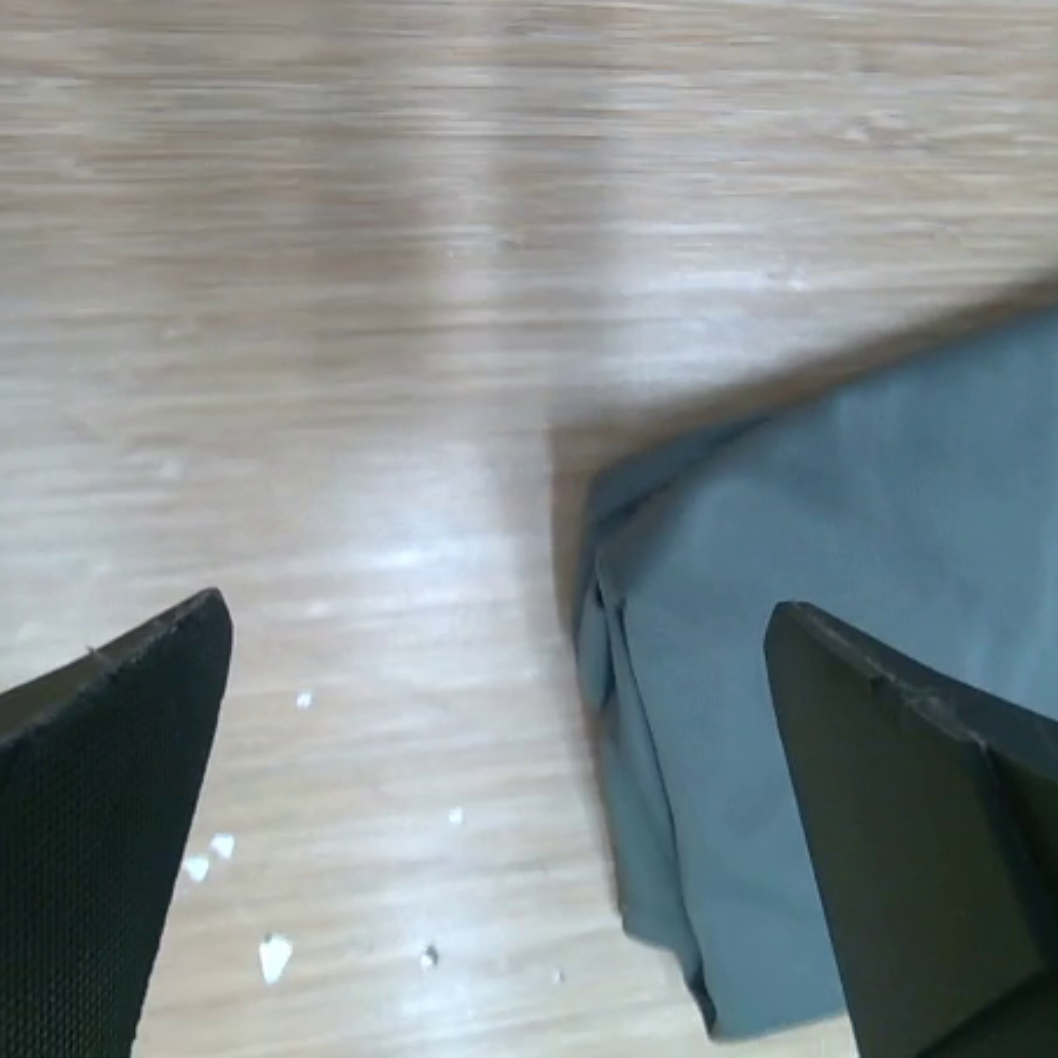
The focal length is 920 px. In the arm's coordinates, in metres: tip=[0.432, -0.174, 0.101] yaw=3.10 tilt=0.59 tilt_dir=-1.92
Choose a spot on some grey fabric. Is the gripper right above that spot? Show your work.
Grey fabric: pixel (1035, 502)
Where the gripper would land: (439, 469)
Offset right in the image ≈ 0.156 m
Offset up in the image ≈ -0.012 m
Image right, in the arm's axes = (cos(yaw), sin(yaw)) = (cos(3.10), sin(3.10)) = (-0.999, 0.042)
Image up, in the arm's axes = (-sin(yaw), cos(yaw)) = (-0.042, -0.999)
Move = offset right * image right + offset up * image up = 0.156 * (-0.999, 0.042) + (-0.012) * (-0.042, -0.999) = (-0.155, 0.019) m
Goal = tip + move = (0.432, -0.174) + (-0.155, 0.019) = (0.277, -0.155) m
Length of the move = sqrt((-0.155)^2 + 0.019^2) = 0.156 m
Lined up (within 0.02 m)? 0.156 >= 0.02, so no
